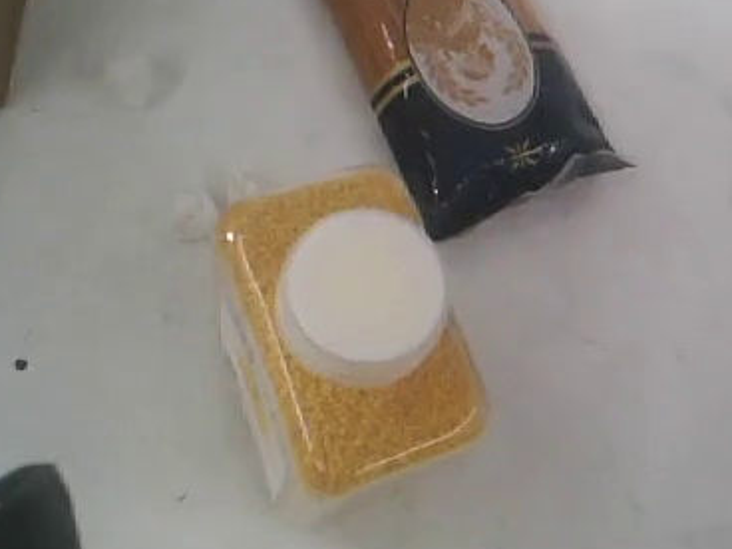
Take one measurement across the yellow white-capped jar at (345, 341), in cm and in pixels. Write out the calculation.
True span ≈ 7.9 cm
Endpoints: (298, 190), (389, 479)
Span in the image = √((389 − 298)² + (479 − 190)²) = 303 px
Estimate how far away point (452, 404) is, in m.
0.252
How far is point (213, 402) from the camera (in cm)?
36.3
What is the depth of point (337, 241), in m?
0.229
